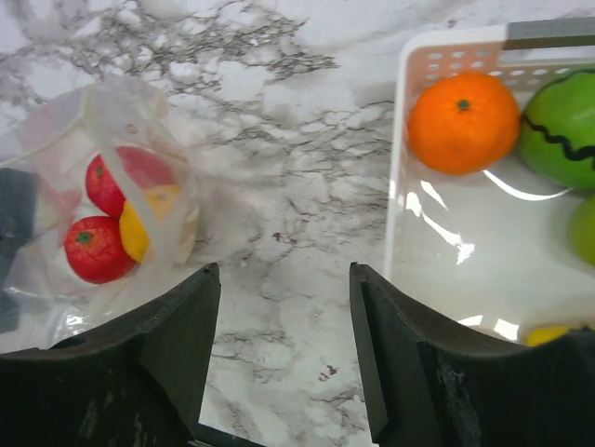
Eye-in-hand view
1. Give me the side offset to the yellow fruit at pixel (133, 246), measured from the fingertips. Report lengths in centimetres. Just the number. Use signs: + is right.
-13.5
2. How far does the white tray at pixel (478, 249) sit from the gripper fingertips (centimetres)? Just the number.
21.8
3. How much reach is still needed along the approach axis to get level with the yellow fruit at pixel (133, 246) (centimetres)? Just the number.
10.4
